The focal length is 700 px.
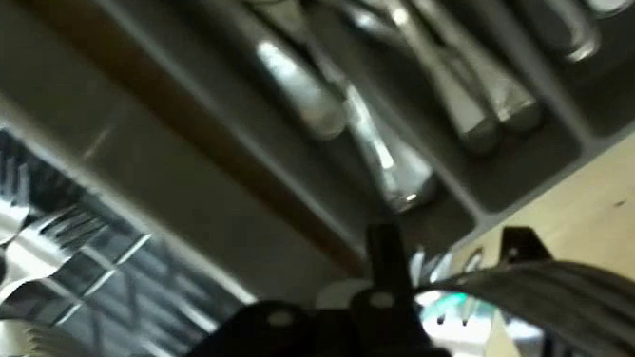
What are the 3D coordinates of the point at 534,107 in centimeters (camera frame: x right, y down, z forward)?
(10.9, -3.6, 35.1)

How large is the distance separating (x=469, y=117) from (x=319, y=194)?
0.087 m

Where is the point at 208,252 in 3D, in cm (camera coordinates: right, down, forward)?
(-4.3, 2.9, 27.3)

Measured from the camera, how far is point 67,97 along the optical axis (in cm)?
27.5

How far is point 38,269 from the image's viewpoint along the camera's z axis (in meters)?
0.358

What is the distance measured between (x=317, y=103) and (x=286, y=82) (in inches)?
0.75

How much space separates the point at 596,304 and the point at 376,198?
265 millimetres

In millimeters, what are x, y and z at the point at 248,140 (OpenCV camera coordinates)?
(-34, -19, 341)

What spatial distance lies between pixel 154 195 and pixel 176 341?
0.146 metres

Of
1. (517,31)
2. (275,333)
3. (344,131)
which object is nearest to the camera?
(275,333)

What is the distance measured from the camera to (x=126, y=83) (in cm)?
34.4

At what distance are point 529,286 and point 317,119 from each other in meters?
0.228

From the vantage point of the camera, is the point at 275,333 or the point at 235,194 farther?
the point at 235,194

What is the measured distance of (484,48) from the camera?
13.35 inches

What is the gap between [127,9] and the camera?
313mm

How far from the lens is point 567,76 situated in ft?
1.117

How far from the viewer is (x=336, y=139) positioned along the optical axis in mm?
372

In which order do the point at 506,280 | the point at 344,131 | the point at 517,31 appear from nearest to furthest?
1. the point at 506,280
2. the point at 517,31
3. the point at 344,131

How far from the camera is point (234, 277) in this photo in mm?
275

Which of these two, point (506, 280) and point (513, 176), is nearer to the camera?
point (506, 280)

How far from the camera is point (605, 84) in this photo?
1.117 feet

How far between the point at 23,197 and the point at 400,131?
186 mm

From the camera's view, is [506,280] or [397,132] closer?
[506,280]
